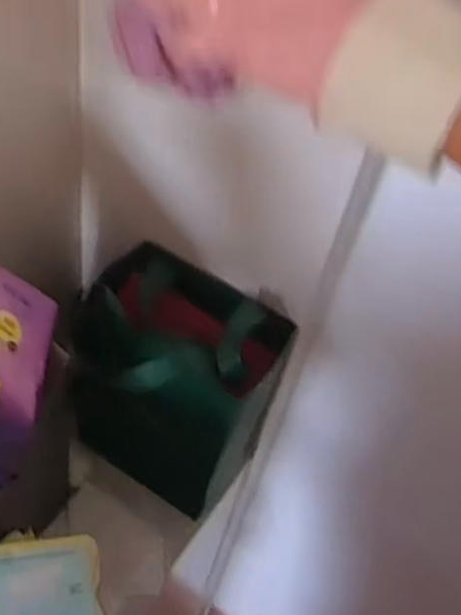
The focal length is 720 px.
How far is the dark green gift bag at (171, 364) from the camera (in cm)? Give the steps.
Edge pixels: (226, 282), (124, 474)
Real size: about 20.9 cm
Apparent size = sqrt((226 - 124)^2 + (474 - 282)^2) = 217 px
Depth = focal length * real size / apparent size = 720 * 20.9 / 217 = 69.3 cm
